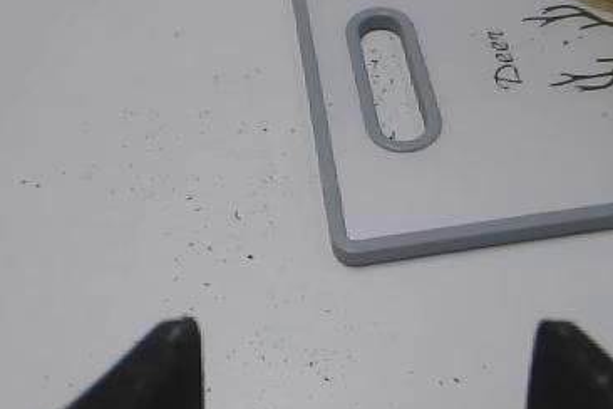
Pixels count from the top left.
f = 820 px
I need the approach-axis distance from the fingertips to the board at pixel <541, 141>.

Roughly 31 cm

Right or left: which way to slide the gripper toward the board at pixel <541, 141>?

Right

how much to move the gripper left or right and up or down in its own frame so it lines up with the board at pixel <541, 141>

Right by 10 cm, then down by 7 cm

